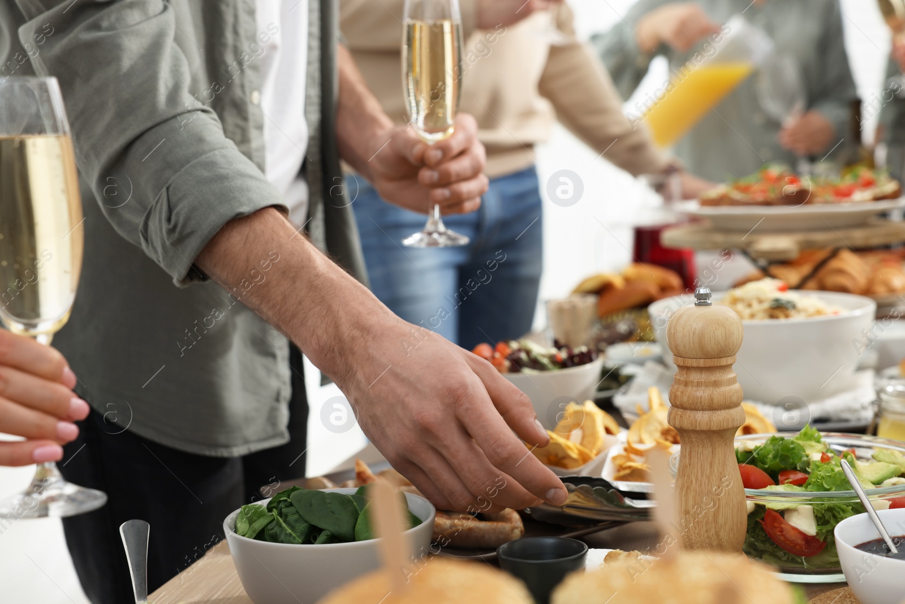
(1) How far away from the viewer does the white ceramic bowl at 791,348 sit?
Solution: 146.4 cm
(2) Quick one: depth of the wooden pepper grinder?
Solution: 97.5 cm
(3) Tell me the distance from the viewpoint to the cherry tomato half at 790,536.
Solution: 103.0 cm
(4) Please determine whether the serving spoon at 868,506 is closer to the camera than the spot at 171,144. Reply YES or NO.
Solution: YES
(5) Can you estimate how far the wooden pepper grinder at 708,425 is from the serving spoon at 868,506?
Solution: 13.1 cm
